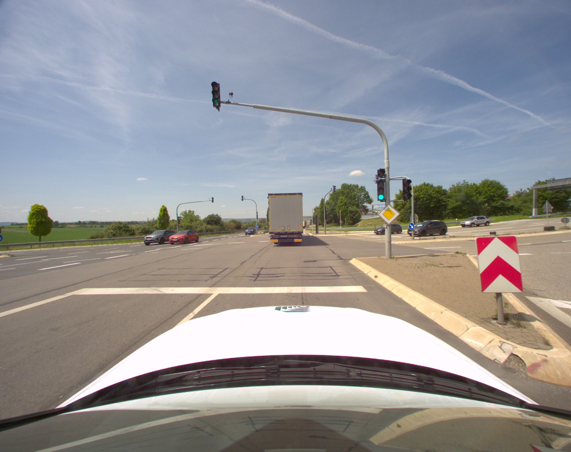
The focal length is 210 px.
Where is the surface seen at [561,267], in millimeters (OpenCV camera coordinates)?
(9419, 1462, 7396)

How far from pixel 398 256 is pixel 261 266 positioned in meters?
5.90

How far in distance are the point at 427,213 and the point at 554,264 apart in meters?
47.7

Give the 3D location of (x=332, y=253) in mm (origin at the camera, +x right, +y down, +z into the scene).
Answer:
(2353, 1546, 11746)

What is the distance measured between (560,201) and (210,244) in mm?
77333

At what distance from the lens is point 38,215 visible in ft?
93.5

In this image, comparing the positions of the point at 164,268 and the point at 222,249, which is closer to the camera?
the point at 164,268

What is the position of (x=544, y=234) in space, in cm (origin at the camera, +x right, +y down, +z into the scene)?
(2354, 93, 1972)

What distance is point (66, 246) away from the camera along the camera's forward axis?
89.5ft

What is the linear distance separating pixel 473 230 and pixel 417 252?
79.9 ft

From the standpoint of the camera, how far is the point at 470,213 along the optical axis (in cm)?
4892

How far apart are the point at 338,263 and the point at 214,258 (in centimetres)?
597

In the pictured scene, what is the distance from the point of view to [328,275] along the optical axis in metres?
6.47

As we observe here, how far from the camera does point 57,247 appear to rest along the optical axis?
26.2 meters

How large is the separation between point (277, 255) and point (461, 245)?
42.1 feet

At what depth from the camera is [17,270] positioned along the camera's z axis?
8.99 metres

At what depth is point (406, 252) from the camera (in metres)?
11.4

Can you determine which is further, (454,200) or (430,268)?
(454,200)

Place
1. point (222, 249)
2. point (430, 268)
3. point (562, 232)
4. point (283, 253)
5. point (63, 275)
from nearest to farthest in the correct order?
point (430, 268)
point (63, 275)
point (283, 253)
point (222, 249)
point (562, 232)

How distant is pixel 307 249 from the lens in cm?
1403

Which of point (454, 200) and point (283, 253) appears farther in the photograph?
point (454, 200)

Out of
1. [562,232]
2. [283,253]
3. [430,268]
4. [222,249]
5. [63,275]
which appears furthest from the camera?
[562,232]

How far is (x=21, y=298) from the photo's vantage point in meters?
4.85
